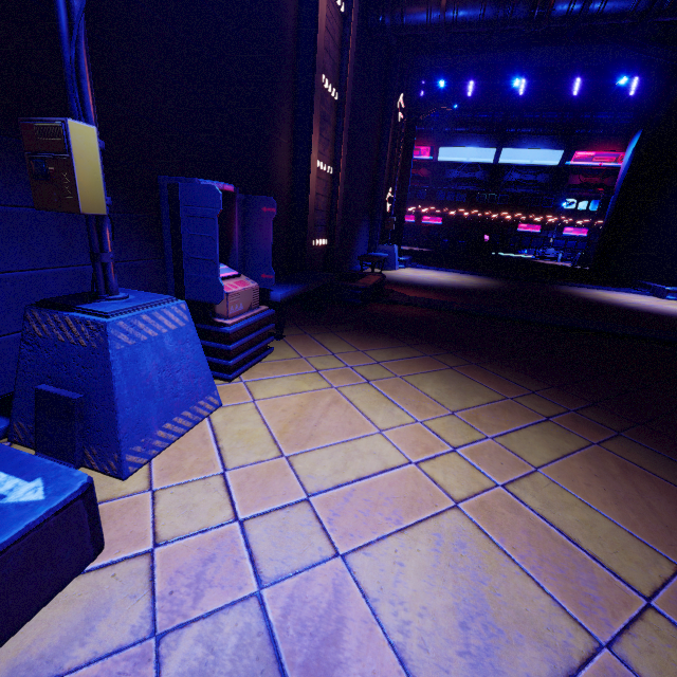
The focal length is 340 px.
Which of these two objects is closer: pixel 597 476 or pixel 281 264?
pixel 597 476

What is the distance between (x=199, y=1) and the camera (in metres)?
4.05

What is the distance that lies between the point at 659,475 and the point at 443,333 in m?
3.58

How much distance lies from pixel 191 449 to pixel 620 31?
15.2 m

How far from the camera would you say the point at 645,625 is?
1.63m

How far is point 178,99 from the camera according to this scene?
4.00 m

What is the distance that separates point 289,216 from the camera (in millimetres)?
7316

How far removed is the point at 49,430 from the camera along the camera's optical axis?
226 centimetres

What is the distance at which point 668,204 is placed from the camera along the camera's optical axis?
17531 mm

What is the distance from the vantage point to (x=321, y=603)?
5.24ft

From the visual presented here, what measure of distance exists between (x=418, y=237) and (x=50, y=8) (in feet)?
153

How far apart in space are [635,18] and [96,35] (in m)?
12.6

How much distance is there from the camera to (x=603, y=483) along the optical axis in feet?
8.44

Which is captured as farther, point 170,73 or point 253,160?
point 253,160

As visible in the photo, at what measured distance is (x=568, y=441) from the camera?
3082mm

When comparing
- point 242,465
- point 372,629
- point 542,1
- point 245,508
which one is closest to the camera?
point 372,629

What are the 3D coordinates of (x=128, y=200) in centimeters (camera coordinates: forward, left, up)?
(361, 224, 147)

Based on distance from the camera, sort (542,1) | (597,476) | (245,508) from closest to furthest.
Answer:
(245,508)
(597,476)
(542,1)

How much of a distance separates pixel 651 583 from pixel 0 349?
4696 mm

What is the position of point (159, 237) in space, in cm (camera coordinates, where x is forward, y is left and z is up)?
(408, 216, 122)

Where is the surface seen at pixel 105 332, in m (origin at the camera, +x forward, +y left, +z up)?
(2.10, 1.45, 0.04)

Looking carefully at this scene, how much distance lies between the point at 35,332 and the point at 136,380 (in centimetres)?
74

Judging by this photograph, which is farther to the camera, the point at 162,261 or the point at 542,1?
the point at 542,1
